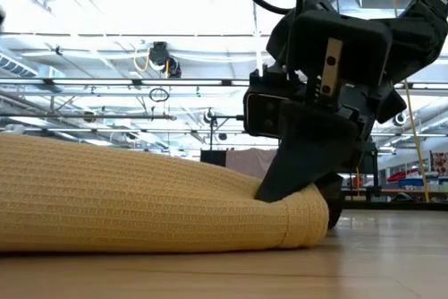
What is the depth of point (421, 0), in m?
0.303
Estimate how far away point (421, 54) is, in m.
0.283
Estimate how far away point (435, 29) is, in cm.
29.1
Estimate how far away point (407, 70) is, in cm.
29.1
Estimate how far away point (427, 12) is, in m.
0.293
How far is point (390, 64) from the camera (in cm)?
29.6
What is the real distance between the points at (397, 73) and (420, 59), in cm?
2.4
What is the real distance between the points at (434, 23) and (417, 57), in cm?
4.1
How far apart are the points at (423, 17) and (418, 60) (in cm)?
4.3
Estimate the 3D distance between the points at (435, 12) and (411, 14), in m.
0.035
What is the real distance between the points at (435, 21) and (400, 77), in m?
0.061
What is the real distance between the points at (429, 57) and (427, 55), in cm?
0.3
